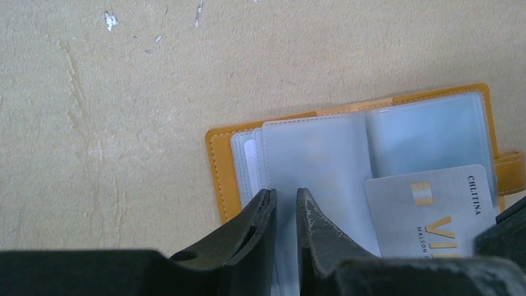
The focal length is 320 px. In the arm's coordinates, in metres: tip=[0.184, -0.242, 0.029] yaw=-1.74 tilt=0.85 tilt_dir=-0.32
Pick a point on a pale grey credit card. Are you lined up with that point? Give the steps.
Pale grey credit card: at (427, 209)
Where the gripper would land if lowered vertically: (281, 190)
Offset right in the picture: about 0.063 m
Offset up in the picture: about -0.005 m
Picture right, in the arm's axes = (cos(yaw), sin(yaw)) = (cos(-1.74), sin(-1.74)) = (-0.168, -0.986)
Picture up, in the arm's axes = (-sin(yaw), cos(yaw)) = (0.986, -0.168)
Move = offset right * picture right + offset up * picture up = 0.063 * (-0.168, -0.986) + (-0.005) * (0.986, -0.168) = (-0.016, -0.061) m
Target = tip + move = (0.184, -0.242) + (-0.016, -0.061) = (0.168, -0.303) m
Distance to move = sqrt((-0.016)^2 + (-0.061)^2) = 0.063 m
Lined up (within 0.02 m)? 0.063 >= 0.02, so no
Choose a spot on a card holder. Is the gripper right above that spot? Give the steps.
Card holder: at (217, 162)
Where the gripper would land if lowered vertically: (281, 190)
Offset right in the picture: about -0.032 m
Offset up in the picture: about 0.015 m
Picture right, in the arm's axes = (cos(yaw), sin(yaw)) = (cos(-1.74), sin(-1.74)) = (-0.168, -0.986)
Picture up, in the arm's axes = (-sin(yaw), cos(yaw)) = (0.986, -0.168)
Move = offset right * picture right + offset up * picture up = -0.032 * (-0.168, -0.986) + 0.015 * (0.986, -0.168) = (0.020, 0.029) m
Target = tip + move = (0.184, -0.242) + (0.020, 0.029) = (0.204, -0.213) m
Distance to move = sqrt(0.020^2 + 0.029^2) = 0.035 m
Lined up (within 0.02 m)? 0.035 >= 0.02, so no
